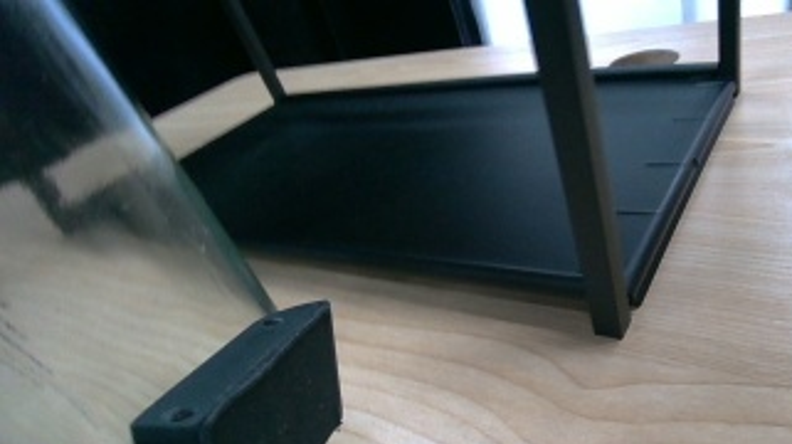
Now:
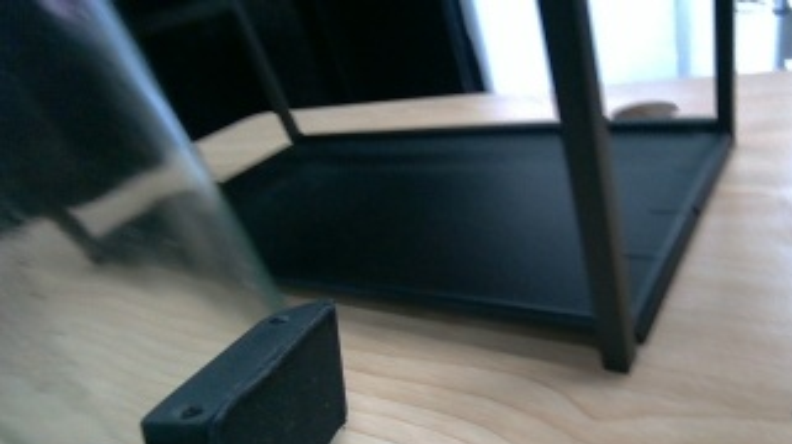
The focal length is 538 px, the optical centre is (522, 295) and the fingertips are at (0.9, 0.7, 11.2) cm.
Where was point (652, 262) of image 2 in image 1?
[648, 220]
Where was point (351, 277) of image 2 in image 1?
[334, 241]
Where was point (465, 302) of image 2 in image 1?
[451, 265]
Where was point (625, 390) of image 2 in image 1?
[617, 356]
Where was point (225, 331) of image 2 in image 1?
[186, 299]
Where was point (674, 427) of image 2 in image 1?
[668, 396]
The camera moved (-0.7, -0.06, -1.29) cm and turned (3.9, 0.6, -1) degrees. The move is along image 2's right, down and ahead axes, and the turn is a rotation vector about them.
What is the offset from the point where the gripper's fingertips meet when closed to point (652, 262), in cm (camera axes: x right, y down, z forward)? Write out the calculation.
Match in image 1: (648, 220)
Lens distortion: small
Corrected for the turn = (648, 220) rotated by (-3.9, -0.6, 1) degrees = (642, 259)
Disparity in x = 642 - 652 = -10 px
Pixels from centre = 642 - 522 = 120 px
Depth = (focal length · move right - pixels from centre · move ahead) / disparity = (538 · (-0.7) - 120 · (-1.29)) / (-10) = (-376.6 - (-154.8)) / (-10) = -221.8 / (-10) = 22.2 cm
Right of the camera = (x - centre x) · depth / focal length = (652 - 522) · 22.2 / 538 = 5.4 cm
Down from the camera = (y - centre y) · depth / focal length = (262 - 295) · 22.2 / 538 = -1.4 cm
From the fingertips = (right, down, depth) - fingertips = (5.4, -1.4, 22.2) - (0.9, 0.7, 11.2) = (4.5, -2.1, 11.0) cm
If I closed now, would that point be between the fingertips? no
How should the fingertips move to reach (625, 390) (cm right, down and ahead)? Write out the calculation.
Match in image 1: (617, 356)
Lens distortion: small
Corrected for the turn = (617, 356) rotated by (-3.9, -0.6, 1) degrees = (611, 395)
Disparity in x = 611 - 625 = -14 px
Pixels from centre = 611 - 522 = 89 px
Depth = (focal length · move right - pixels from centre · move ahead) / disparity = (538 · (-0.7) - 89 · (-1.29)) / (-14) = (-376.6 - (-114.81)) / (-14) = -261.79 / (-14) = 18.7 cm
Right of the camera = (x - centre x) · depth / focal length = (625 - 522) · 18.7 / 538 = 3.6 cm
Down from the camera = (y - centre y) · depth / focal length = (390 - 295) · 18.7 / 538 = 3.3 cm
From the fingertips = (right, down, depth) - fingertips = (3.6, 3.3, 18.7) - (0.9, 0.7, 11.2) = (2.7, 2.6, 7.5) cm
If I closed now, would that point be between the fingertips? no
